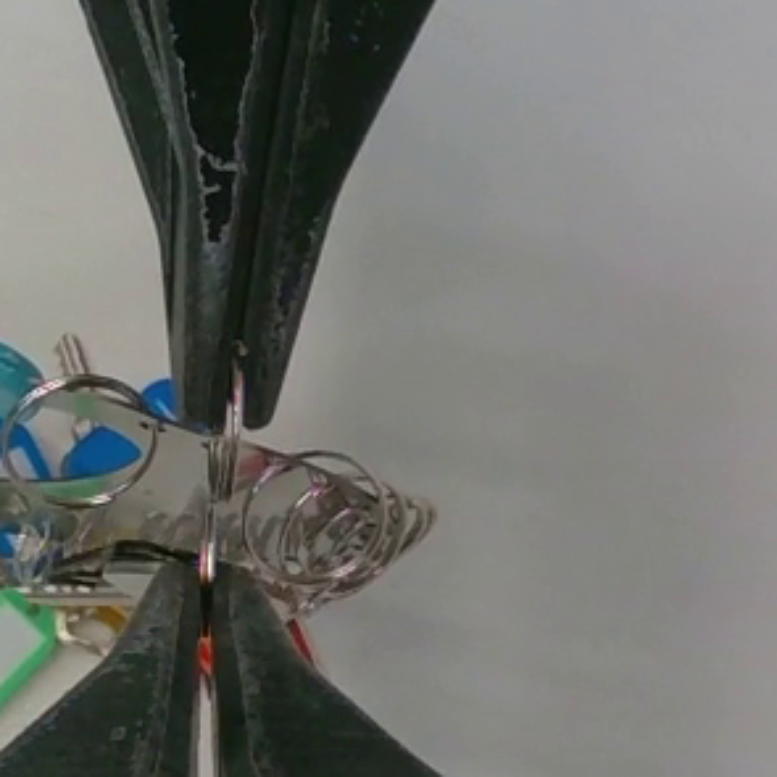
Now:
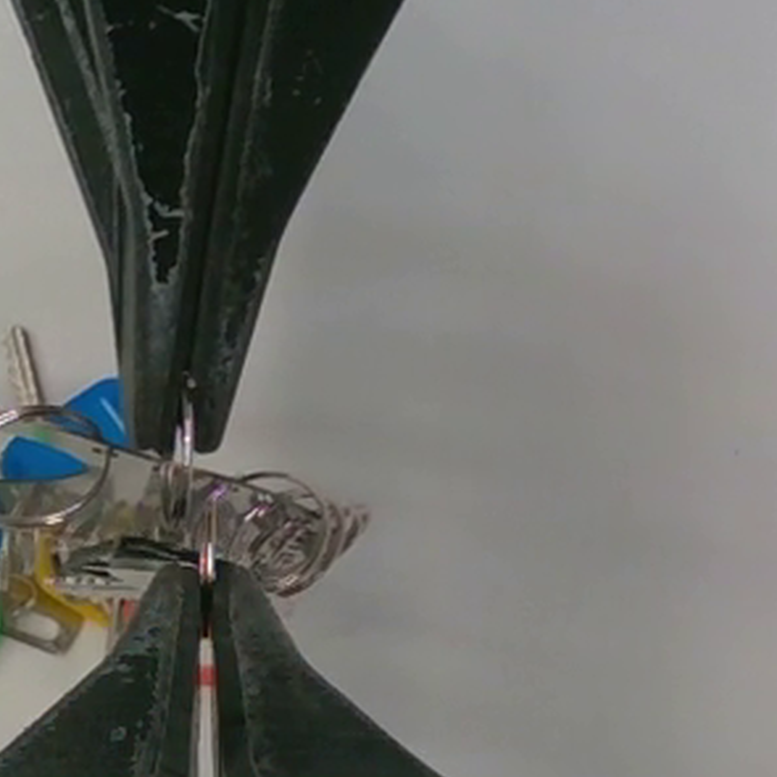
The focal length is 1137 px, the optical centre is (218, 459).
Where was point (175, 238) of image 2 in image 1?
[227, 193]
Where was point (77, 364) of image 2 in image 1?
[127, 368]
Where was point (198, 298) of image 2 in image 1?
[251, 261]
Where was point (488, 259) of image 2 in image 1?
[539, 273]
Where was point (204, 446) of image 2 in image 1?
[255, 420]
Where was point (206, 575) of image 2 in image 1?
on the gripper
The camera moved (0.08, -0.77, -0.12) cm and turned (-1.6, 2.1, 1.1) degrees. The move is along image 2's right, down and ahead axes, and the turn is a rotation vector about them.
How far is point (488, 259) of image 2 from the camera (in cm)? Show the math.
In image 1: (539, 273)
Lens distortion: small
With the camera's turn undone = (539, 273) rotated by (1.6, -2.1, -1.1) degrees = (492, 236)
Disparity in y = 236 - 259 = -23 px
Pixels from centre = 236 - 459 = -223 px
Depth = (focal length * move down - pixels from centre * move ahead) / disparity = (1137 * (-0.77) - (-223) * (-0.12)) / (-23) = (-875.49 - 26.76) / (-23) = -902.25 / (-23) = 39.2 cm
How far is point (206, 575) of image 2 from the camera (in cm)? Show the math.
In image 1: it moves with the camera, so can't triangulate
Estimated depth: about 13.9 cm
